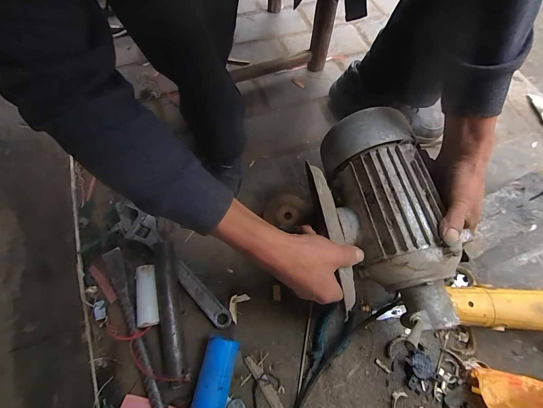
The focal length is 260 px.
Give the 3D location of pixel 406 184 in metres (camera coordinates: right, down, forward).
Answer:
(0.188, -0.028, 0.366)

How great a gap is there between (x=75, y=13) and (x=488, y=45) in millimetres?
392

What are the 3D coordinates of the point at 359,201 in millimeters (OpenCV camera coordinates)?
(132, -4, 392)

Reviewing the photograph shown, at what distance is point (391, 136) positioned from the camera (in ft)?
1.270

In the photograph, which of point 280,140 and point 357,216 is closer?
point 357,216

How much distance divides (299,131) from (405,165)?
12.05 inches

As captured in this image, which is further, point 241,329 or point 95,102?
point 241,329

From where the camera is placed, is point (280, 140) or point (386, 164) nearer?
point (386, 164)

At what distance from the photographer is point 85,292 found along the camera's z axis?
45.7 cm

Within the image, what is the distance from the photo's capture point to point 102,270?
1.577 feet

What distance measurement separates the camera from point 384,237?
0.353 m

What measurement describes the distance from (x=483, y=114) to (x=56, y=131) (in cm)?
45.2

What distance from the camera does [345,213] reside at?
39.9 centimetres

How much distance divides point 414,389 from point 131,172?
20.26 inches

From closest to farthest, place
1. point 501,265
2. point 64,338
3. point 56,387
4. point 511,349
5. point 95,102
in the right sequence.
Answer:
point 95,102, point 56,387, point 64,338, point 511,349, point 501,265

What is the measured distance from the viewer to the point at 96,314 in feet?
1.483

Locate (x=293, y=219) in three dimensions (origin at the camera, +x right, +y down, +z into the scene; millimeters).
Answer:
(45, 31, 528)

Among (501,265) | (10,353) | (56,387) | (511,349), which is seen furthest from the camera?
(501,265)

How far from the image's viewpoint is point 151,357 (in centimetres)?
41.8

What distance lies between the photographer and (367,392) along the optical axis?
417mm

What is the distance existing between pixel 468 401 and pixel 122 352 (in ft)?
1.841

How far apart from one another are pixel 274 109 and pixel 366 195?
37.3 cm

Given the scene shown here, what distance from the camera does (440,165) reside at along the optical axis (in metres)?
0.380
